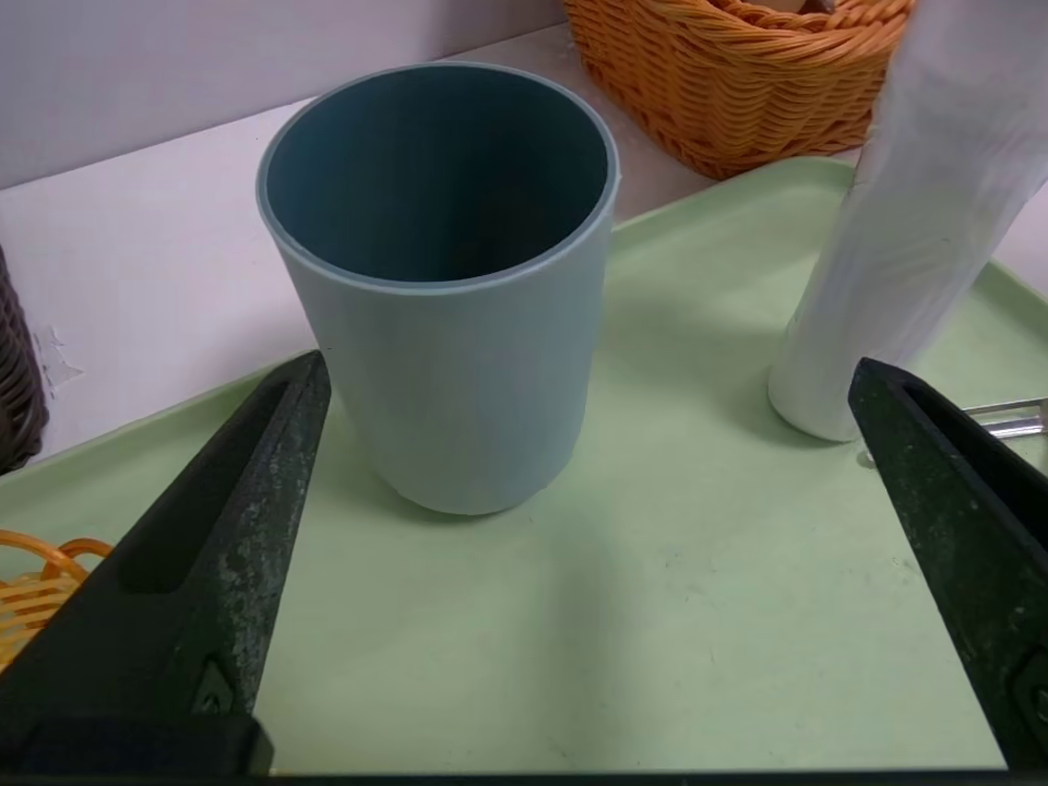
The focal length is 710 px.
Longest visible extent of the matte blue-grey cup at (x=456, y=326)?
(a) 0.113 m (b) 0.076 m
(a) 0.113 m
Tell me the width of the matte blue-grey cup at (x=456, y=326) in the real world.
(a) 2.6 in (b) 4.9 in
(a) 2.6 in
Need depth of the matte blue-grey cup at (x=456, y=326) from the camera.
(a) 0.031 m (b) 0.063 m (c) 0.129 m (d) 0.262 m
(c) 0.129 m
